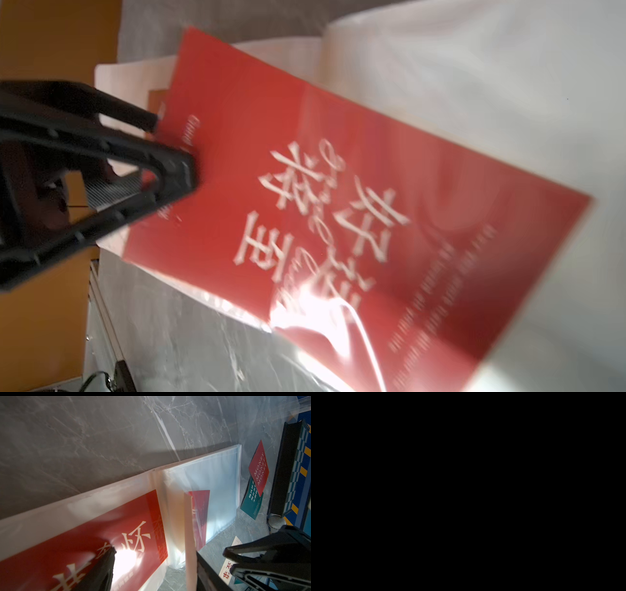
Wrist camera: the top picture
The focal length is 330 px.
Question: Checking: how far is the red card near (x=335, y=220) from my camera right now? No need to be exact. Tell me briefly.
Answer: Approximately 129 mm.

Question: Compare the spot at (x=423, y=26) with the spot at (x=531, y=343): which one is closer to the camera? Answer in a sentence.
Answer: It looks like the spot at (x=531, y=343) is nearer.

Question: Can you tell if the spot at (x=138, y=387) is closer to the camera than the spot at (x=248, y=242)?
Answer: No

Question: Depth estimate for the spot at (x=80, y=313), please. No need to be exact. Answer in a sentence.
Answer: It's about 589 mm away.

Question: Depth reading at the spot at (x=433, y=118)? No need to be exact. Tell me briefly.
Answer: About 121 mm from the camera.

